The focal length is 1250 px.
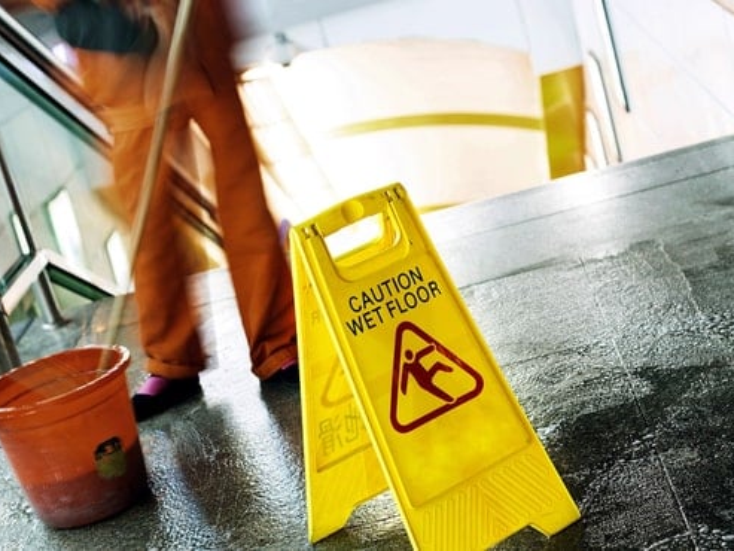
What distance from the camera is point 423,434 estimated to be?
2321 millimetres

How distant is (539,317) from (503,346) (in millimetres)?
188

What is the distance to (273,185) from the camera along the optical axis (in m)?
16.9

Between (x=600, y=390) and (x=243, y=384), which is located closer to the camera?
(x=600, y=390)

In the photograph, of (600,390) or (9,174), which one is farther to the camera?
(9,174)

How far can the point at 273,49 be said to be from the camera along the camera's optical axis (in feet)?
61.0

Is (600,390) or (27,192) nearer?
(600,390)

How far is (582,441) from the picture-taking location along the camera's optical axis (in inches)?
107

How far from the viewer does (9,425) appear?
2.83 meters

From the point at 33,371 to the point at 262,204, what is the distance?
29.2 inches

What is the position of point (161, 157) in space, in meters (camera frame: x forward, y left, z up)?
(3.40, 0.56, 0.32)

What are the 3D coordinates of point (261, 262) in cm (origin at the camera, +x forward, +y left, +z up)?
(338, 28, 3)

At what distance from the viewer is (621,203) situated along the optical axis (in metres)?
4.35

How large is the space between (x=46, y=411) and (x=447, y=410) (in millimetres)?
986

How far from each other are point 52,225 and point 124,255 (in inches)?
23.8

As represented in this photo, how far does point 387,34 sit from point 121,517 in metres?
15.9

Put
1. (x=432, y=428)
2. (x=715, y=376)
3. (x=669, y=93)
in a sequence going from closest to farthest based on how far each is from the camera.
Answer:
(x=432, y=428) < (x=715, y=376) < (x=669, y=93)

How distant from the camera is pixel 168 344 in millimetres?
3582

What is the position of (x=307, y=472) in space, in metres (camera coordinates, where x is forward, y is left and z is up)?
(2.55, 0.12, -0.40)

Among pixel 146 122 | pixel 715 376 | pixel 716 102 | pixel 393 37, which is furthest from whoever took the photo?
pixel 393 37

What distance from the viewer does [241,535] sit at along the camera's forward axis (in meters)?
2.70

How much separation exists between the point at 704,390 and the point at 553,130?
1267 centimetres

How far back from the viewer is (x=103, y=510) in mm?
2967
